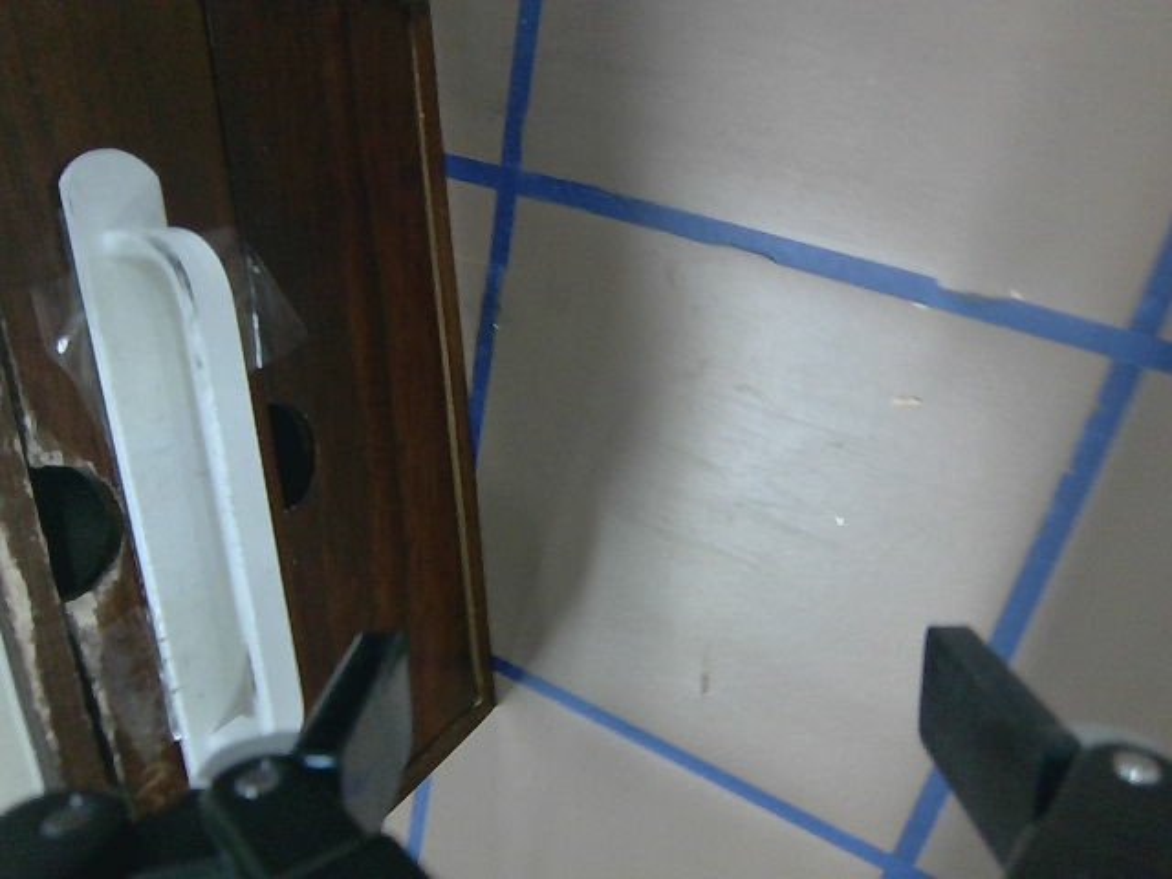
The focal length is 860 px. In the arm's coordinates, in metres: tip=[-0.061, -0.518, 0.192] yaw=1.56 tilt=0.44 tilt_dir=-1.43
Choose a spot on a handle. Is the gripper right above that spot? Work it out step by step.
Handle: at (156, 293)
Where the gripper would land: (849, 416)
Error right in the image ≈ -0.166 m
Error up in the image ≈ 0.056 m
Image right, in the arm's axes = (cos(yaw), sin(yaw)) = (cos(1.56), sin(1.56)) = (0.011, 1.000)
Image up, in the arm's axes = (-sin(yaw), cos(yaw)) = (-1.000, 0.011)
Move = error right · image right + error up · image up = -0.166 · (0.011, 1.000) + 0.056 · (-1.000, 0.011) = (-0.058, -0.165) m
New position = tip + move = (-0.061, -0.518) + (-0.058, -0.165) = (-0.119, -0.683) m
Distance to move = √((-0.058)² + (-0.165)²) = 0.175 m
Lined up (within 0.02 m)? 0.175 ≥ 0.02, so no
